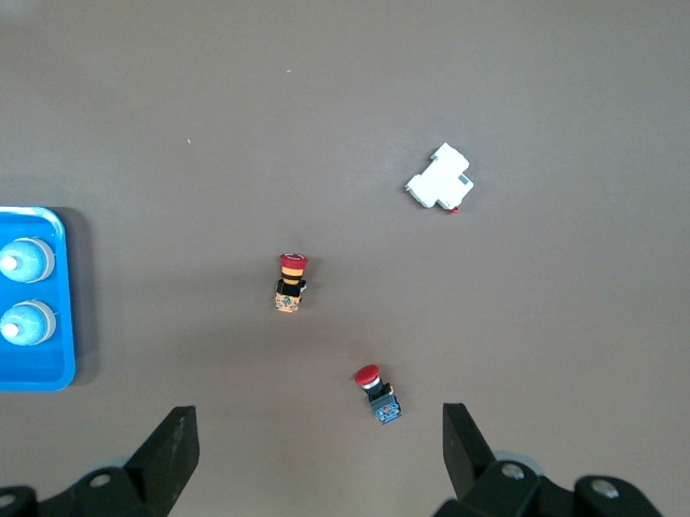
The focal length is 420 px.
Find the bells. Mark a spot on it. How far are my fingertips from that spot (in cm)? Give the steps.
Where the fingertips would meet: pixel (319, 411), depth ~ 16.4 cm
Bells: pixel (24, 261), depth ~ 56.2 cm
Forward = object depth - fingertip depth = 56.2 - 16.4 = 39.8 cm
Right of the fingertips ~ -42.9 cm
Down from the fingertips ~ -5.8 cm
Distance = sqrt(forward**2 + right**2 + down**2) = sqrt(39.8**2 + (-42.9)**2 + (-5.8)**2) = 58.8 cm
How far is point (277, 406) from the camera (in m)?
0.618
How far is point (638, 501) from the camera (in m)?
0.092
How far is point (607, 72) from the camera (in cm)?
55.2
